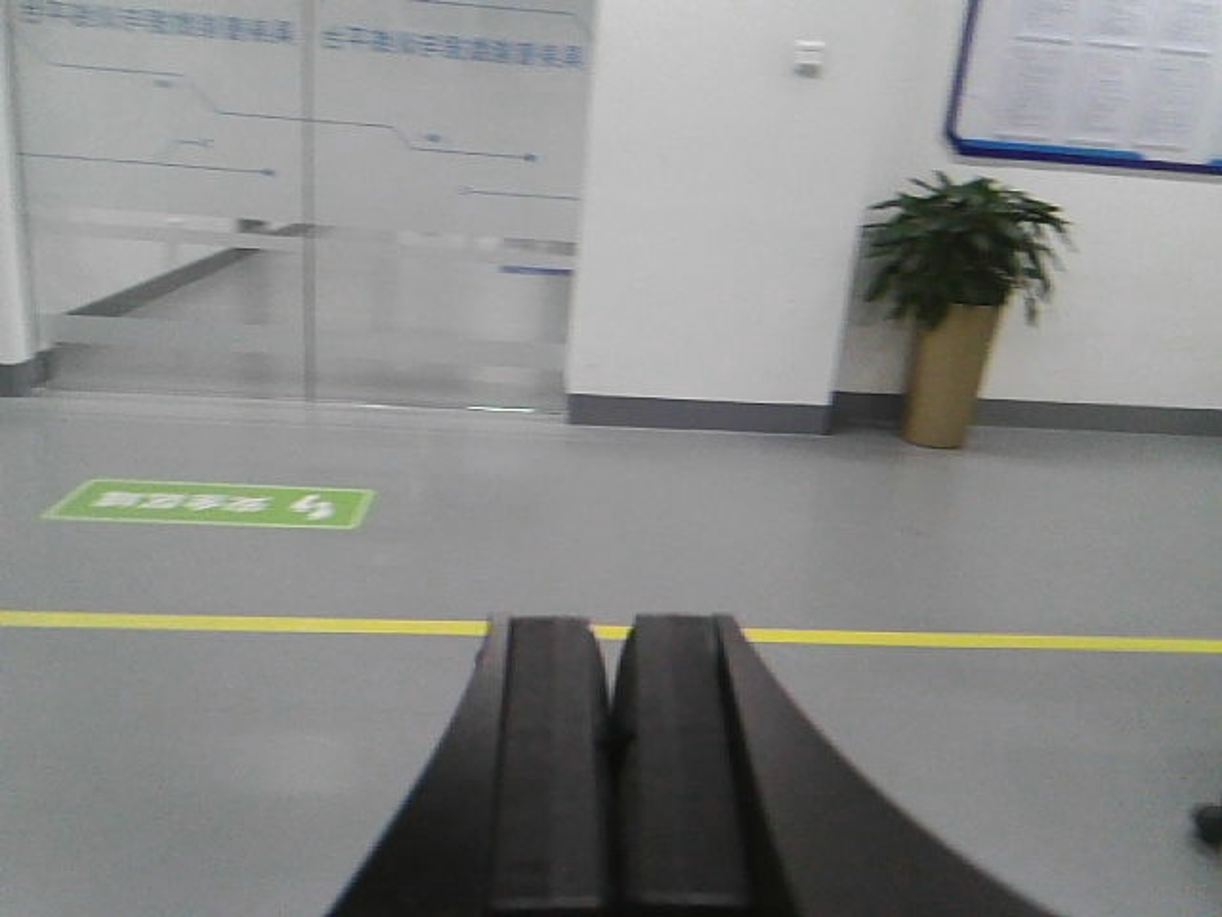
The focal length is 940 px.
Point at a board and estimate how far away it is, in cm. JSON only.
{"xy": [1089, 85], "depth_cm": 333.2}
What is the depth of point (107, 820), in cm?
136.7
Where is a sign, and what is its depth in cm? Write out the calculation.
Pixel: (212, 505)
Edge pixels: (60, 498), (369, 509)
Apparent size = √((369 - 60)² + (509 - 498)²) = 309 px
True size ≈ 76.2 cm
Distance from the camera = focal length × true size / apparent size = 940 × 76.2 / 309 = 231.8 cm
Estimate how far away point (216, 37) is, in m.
2.940
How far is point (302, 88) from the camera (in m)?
2.996
